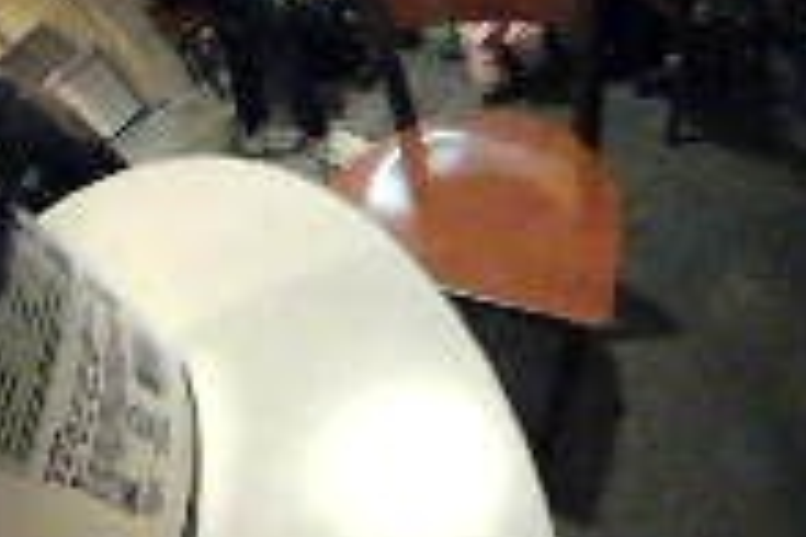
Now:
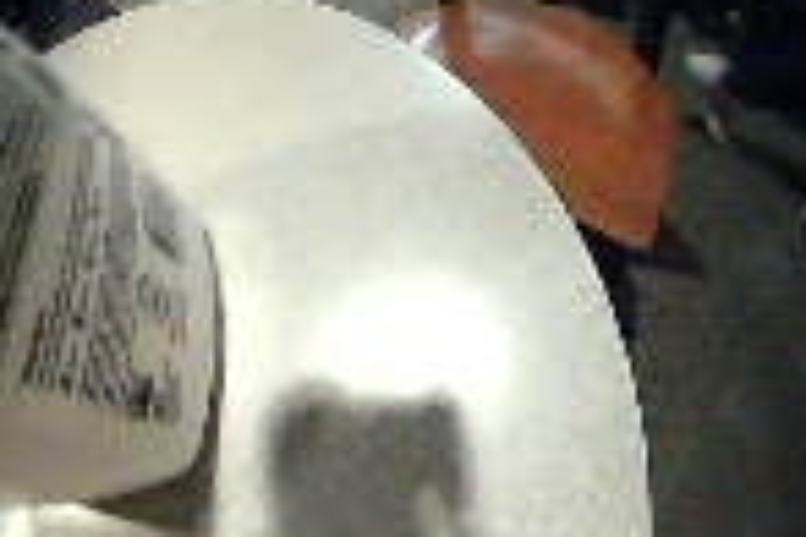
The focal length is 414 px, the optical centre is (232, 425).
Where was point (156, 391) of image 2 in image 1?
[143, 494]
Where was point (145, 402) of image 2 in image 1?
[134, 503]
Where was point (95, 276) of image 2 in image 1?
[97, 405]
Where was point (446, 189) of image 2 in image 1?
[366, 317]
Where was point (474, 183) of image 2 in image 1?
[388, 309]
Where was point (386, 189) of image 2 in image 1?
[321, 323]
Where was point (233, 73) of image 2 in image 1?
[205, 230]
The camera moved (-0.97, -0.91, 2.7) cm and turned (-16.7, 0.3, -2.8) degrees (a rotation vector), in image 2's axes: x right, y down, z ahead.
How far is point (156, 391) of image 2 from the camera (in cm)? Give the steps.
Same point in image 1: (143, 494)
Lens distortion: small
Without the rotation = (143, 494) rotated by (16.7, -0.3, 2.8) degrees = (141, 368)
Disparity in y = 368 − 391 = -23 px
Pixels from centre = 368 − 425 = -57 px
Depth = (focal length × move down − pixels from centre × move ahead) ÷ disparity = (414 × (-0.91) − (-57) × 2.7) ÷ (-23) = (-376.74 − (-153.9)) ÷ (-23) = -222.84 ÷ (-23) = 9.7 cm
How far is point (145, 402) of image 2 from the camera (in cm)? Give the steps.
Same point in image 1: (134, 503)
Lens distortion: small
Without the rotation = (134, 503) rotated by (16.7, -0.3, 2.8) degrees = (132, 376)
Disparity in y = 376 − 402 = -26 px
Pixels from centre = 376 − 425 = -49 px
Depth = (focal length × move down − pixels from centre × move ahead) ÷ disparity = (414 × (-0.91) − (-49) × 2.7) ÷ (-26) = (-376.74 − (-132.3)) ÷ (-26) = -244.44 ÷ (-26) = 9.4 cm
